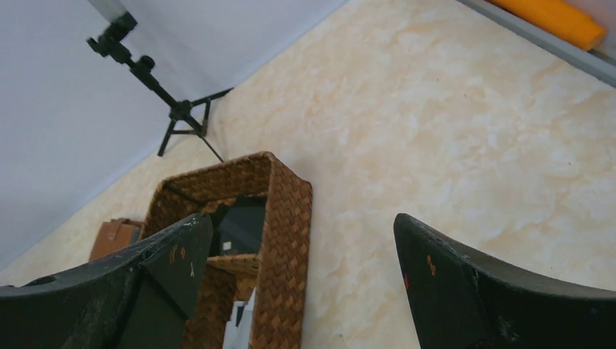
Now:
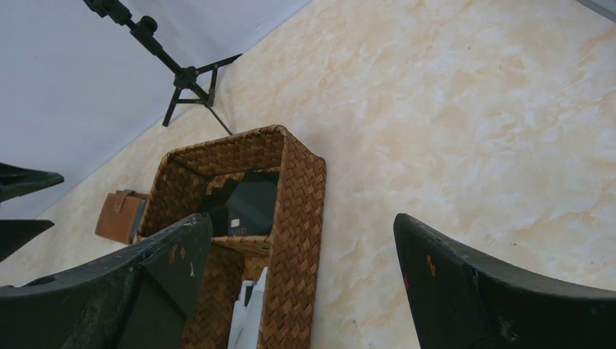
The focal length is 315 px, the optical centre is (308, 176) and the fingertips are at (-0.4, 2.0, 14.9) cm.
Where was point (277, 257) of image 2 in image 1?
[265, 273]
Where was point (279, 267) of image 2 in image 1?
[267, 283]
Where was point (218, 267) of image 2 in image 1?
[210, 289]
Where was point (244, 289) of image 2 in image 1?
[235, 309]
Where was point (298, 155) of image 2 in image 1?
[285, 178]
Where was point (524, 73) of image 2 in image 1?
[486, 101]
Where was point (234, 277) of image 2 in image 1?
[226, 298]
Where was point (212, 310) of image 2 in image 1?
[204, 331]
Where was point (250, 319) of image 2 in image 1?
[241, 339]
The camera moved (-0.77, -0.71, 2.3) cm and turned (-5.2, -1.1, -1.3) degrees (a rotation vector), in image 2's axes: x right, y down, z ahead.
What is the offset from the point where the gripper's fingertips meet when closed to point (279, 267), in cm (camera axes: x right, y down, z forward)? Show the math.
Match in image 1: (267, 283)
Lens distortion: small
With the camera's turn undone = (267, 283) rotated by (5.2, 1.1, 1.3) degrees = (272, 251)
Shift in y = 251 - 267 = -16 px
Pixels from centre = 251 - 176 = 75 px
Depth = (focal length * move down - pixels from centre * move ahead) / shift = (315 * (-0.71) - 75 * 2.3) / (-16) = (-223.65 - 172.5) / (-16) = -396.15 / (-16) = 24.8 cm
Right of the camera = (x - centre x) * depth / focal length = (279 - 308) * 24.8 / 315 = -2.3 cm
Down from the camera = (y - centre y) * depth / focal length = (267 - 176) * 24.8 / 315 = 7.2 cm
From the fingertips = (right, down, depth) - fingertips = (-2.3, 7.2, 24.8) - (-0.4, 2.0, 14.9) = (-1.9, 5.2, 9.9) cm
Between the fingers? no
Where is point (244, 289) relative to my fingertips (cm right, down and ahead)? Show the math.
Match in image 1: (235, 309)
Lens distortion: small, but the shift is too small to rely on once the turn is undone
Estimated depth ~ 33.1 cm
Right of the camera = (x - centre x) * depth / focal length = (244 - 308) * 33.1 / 315 = -6.7 cm
Down from the camera = (y - centre y) * depth / focal length = (289 - 176) * 33.1 / 315 = 11.9 cm
From the fingertips = (right, down, depth) - fingertips = (-6.7, 11.9, 33.1) - (-0.4, 2.0, 14.9) = (-6.3, 9.9, 18.2) cm
Between the fingers? no
